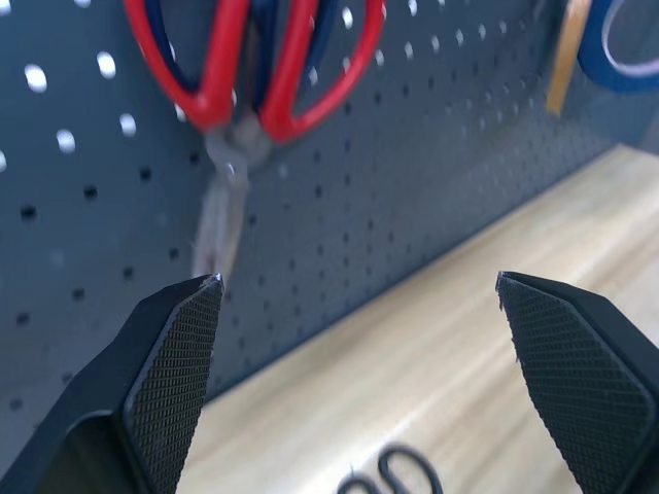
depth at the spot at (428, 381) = 33 cm
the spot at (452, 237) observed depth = 41 cm
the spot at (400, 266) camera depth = 38 cm
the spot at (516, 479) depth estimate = 27 cm
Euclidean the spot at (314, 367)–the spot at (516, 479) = 16 cm
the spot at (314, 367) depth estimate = 33 cm
